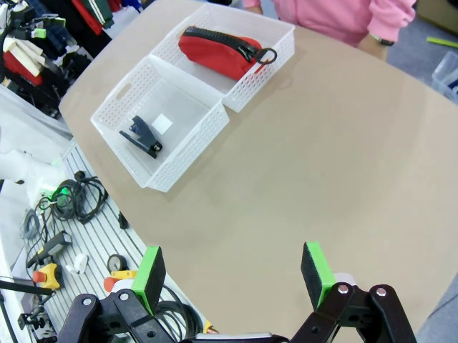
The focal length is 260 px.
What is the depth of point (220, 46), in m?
0.465
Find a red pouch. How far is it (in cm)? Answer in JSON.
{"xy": [227, 53], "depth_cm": 47.0}
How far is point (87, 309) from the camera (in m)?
0.082
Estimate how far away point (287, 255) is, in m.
0.385
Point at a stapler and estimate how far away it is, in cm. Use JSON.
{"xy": [147, 142], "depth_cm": 53.0}
